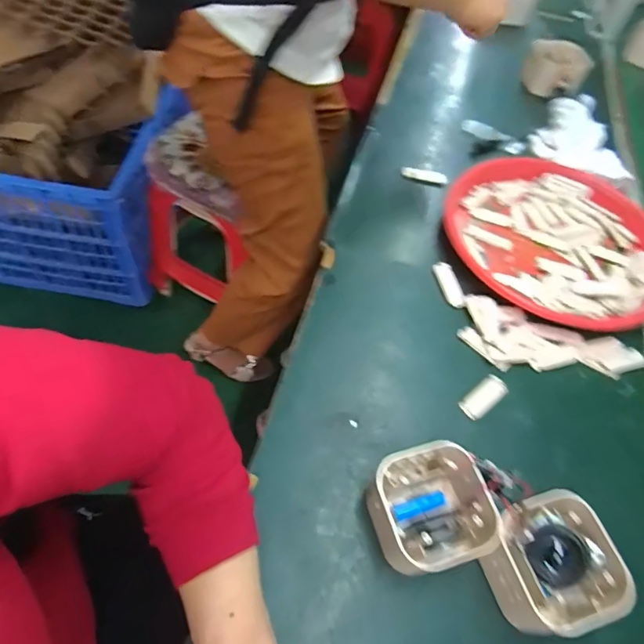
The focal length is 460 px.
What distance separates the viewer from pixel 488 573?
1.221 feet

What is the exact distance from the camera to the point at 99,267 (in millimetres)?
1293

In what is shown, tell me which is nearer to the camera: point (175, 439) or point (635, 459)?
point (175, 439)

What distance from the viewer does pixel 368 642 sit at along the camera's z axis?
0.367 m

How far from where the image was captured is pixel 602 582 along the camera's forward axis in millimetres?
360

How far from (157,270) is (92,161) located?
34.8cm

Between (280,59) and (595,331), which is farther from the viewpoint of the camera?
(280,59)

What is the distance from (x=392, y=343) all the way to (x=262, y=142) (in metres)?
0.392

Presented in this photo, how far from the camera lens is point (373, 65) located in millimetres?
1553

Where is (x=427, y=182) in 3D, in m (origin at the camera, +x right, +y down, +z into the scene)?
(0.153, -0.203, 0.672)

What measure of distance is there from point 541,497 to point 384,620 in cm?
16.3

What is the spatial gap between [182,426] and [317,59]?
0.549 metres

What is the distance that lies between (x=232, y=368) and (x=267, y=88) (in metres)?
0.775

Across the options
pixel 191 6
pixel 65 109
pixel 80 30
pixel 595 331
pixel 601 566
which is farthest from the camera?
pixel 65 109

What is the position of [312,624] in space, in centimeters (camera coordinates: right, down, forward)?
(-0.8, 24.1, 36.9)

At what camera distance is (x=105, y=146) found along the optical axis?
1.397 meters

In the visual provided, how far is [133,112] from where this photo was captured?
119.7 cm

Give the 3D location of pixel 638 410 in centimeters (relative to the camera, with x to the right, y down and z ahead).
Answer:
(34.6, 9.6, 50.5)

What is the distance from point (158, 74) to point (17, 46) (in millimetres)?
325

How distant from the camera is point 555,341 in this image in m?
0.537

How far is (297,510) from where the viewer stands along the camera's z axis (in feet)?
1.364

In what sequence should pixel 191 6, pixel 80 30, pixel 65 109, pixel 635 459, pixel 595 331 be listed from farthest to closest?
pixel 65 109
pixel 80 30
pixel 191 6
pixel 595 331
pixel 635 459

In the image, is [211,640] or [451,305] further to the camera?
[451,305]
